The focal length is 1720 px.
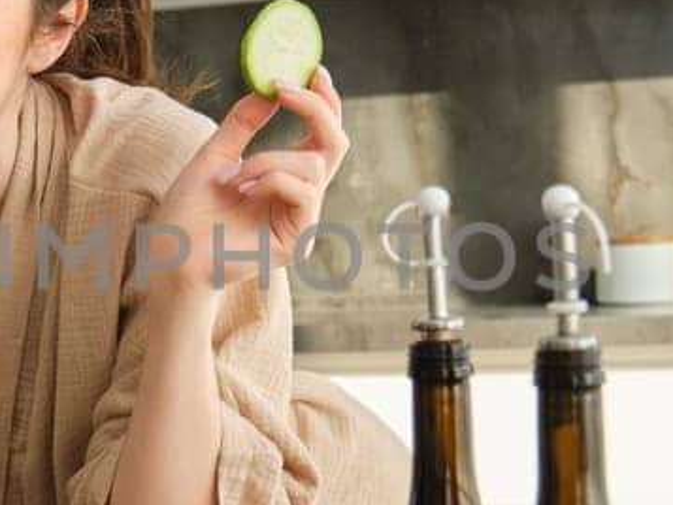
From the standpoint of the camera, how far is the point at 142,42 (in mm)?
1697

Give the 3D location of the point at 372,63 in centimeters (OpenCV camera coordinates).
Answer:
(6, -37, 334)

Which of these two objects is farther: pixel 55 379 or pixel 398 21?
pixel 398 21

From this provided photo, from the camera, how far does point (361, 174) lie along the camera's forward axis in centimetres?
335

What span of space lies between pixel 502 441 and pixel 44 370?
1.27 m

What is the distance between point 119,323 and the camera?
58.3 inches

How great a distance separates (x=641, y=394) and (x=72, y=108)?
1280mm

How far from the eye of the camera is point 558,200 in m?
0.71

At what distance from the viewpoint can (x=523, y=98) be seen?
3.29m

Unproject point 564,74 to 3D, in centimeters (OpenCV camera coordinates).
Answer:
(42, -33, 328)

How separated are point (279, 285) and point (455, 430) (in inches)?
27.6

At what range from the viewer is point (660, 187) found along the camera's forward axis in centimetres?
324

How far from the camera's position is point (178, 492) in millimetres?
1346

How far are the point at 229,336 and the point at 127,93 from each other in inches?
11.5

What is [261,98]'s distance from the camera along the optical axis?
45.3 inches

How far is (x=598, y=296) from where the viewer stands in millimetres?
3088

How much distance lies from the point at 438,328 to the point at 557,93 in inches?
102

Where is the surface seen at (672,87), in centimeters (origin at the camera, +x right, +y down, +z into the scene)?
(61, -30, 325)

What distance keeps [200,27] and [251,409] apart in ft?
6.83
